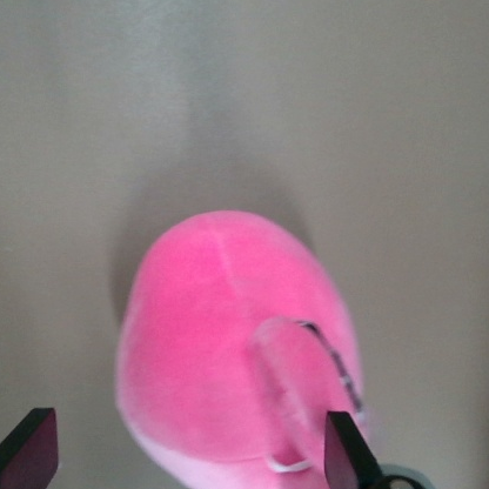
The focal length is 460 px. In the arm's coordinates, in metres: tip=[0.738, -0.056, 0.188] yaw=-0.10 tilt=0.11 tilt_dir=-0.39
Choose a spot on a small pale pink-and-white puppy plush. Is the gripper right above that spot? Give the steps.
Small pale pink-and-white puppy plush: pixel (229, 379)
Spot straight below the gripper: (188, 393)
Offset right in the picture ≈ 0.018 m
Offset up in the picture ≈ 0.009 m
Picture right, in the arm's axes = (cos(yaw), sin(yaw)) = (cos(-0.10), sin(-0.10)) = (0.995, -0.100)
Picture up, in the arm's axes = (-sin(yaw), cos(yaw)) = (0.100, 0.995)
Move = offset right · picture right + offset up · picture up = 0.018 · (0.995, -0.100) + 0.009 · (0.100, 0.995) = (0.019, 0.007) m
New position = tip + move = (0.738, -0.056) + (0.019, 0.007) = (0.757, -0.049) m
Distance to move = √(0.019² + 0.007²) = 0.02025 m
Lined up (within 0.02 m)? 0.02025 ≥ 0.02, so no
